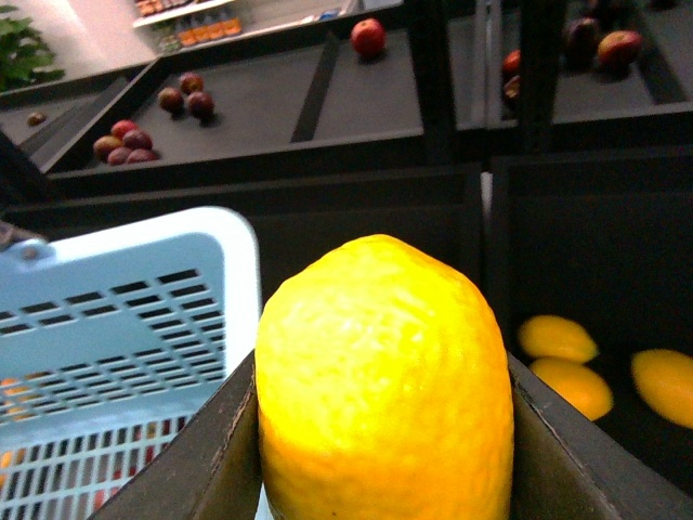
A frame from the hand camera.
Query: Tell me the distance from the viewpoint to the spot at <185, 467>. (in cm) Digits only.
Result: 6.2
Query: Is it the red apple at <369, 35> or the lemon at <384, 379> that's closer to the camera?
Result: lemon
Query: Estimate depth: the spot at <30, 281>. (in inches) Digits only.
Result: 9.5
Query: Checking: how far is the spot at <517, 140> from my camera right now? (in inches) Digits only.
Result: 26.9
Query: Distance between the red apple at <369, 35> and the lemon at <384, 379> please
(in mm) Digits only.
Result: 1255
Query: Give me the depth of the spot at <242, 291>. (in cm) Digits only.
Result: 20.3
